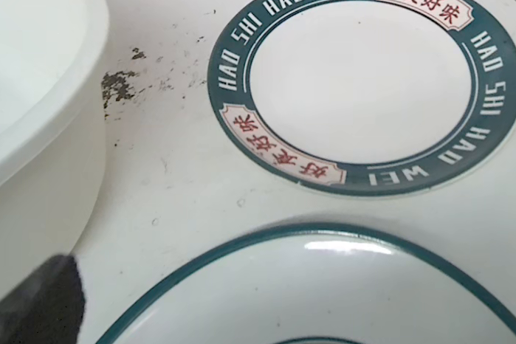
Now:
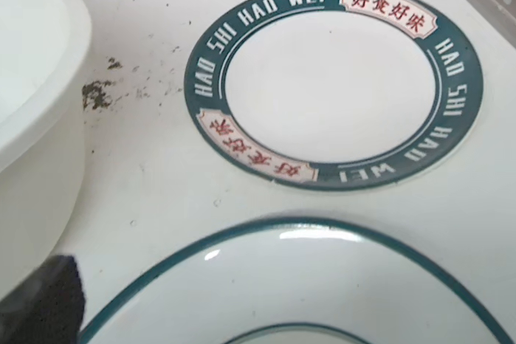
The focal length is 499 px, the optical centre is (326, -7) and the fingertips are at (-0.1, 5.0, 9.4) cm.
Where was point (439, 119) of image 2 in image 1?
[476, 119]
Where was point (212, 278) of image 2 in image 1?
[235, 286]
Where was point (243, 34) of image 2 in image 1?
[268, 24]
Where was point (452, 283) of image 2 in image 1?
[487, 298]
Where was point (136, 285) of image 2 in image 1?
[156, 290]
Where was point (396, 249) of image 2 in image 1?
[428, 261]
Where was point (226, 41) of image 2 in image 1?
[251, 32]
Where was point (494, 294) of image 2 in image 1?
out of view
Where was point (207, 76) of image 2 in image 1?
[231, 68]
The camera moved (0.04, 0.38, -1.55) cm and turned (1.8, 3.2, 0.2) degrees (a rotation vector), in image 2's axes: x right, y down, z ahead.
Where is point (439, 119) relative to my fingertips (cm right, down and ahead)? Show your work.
Same point in image 1: (476, 119)
Lens distortion: small, but non-square pixels can throw off triangulation
Depth by eye ≈ 28.1 cm
Right of the camera ≈ 6.4 cm
Down from the camera ≈ 6.7 cm
From the fingertips = (right, down, depth) − fingertips = (6.4, 6.7, 28.1) − (-0.1, 5.0, 9.4) = (6.5, 1.7, 18.7) cm
Between the fingers? no
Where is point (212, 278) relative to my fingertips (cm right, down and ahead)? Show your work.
Same point in image 1: (235, 286)
Lens distortion: small
Without the rotation = (235, 286) rotated by (-1.8, -3.2, -0.2) degrees = (205, 312)
Disparity in y = 312 − 278 = 34 px
Pixels from centre = 312 − (-7) = 319 px
Depth = (focal length × move down − pixels from centre × move ahead) ÷ disparity = (499 × 0.38 − 319 × (-1.55)) ÷ 34 = (189.62 − (-494.45)) ÷ 34 = 684.07 ÷ 34 = 20.1 cm
Right of the camera ≈ -4.6 cm
Down from the camera ≈ 10.8 cm
From the fingertips = (right, down, depth) − fingertips = (-4.6, 10.8, 20.1) − (-0.1, 5.0, 9.4) = (-4.5, 5.8, 10.7) cm
Between the fingers? no
